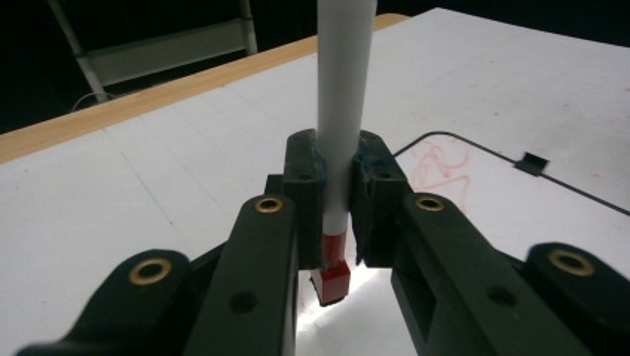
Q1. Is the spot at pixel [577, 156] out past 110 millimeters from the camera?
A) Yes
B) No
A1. A) Yes

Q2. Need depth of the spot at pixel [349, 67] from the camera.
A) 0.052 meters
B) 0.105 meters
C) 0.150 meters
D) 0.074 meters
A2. D) 0.074 meters

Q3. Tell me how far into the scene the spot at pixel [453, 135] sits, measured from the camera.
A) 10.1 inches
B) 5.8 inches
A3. A) 10.1 inches

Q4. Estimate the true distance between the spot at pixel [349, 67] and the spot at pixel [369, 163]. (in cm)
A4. 2.6 centimeters.

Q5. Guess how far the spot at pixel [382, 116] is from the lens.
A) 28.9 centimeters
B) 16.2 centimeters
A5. A) 28.9 centimeters

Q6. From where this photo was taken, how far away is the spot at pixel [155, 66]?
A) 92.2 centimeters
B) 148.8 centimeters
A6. B) 148.8 centimeters

